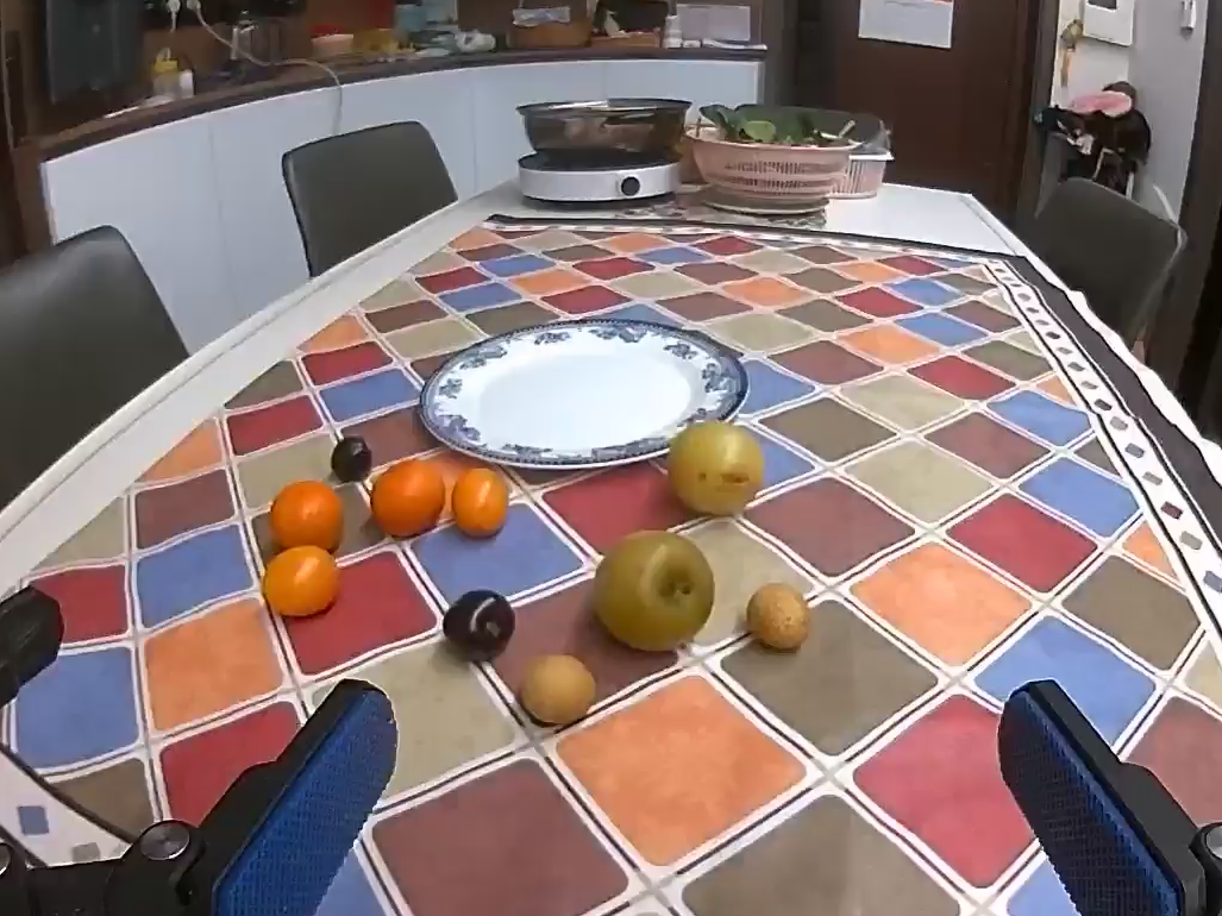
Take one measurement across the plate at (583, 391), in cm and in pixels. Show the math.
Real size ≈ 21.7 cm
Opposite edges: (420, 417), (744, 370)
Size in the image = √((744 - 420)² + (417 - 370)²) = 327 px
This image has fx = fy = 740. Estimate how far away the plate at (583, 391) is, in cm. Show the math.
Depth = focal length · real size / size in the image = 740 · 21.7 / 327 = 49.1 cm
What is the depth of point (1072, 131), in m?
1.900
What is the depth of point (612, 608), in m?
0.282
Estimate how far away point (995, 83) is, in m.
2.192
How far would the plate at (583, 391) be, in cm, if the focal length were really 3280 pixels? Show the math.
Depth = focal length · real size / size in the image = 3280 · 21.7 / 327 = 217.7 cm
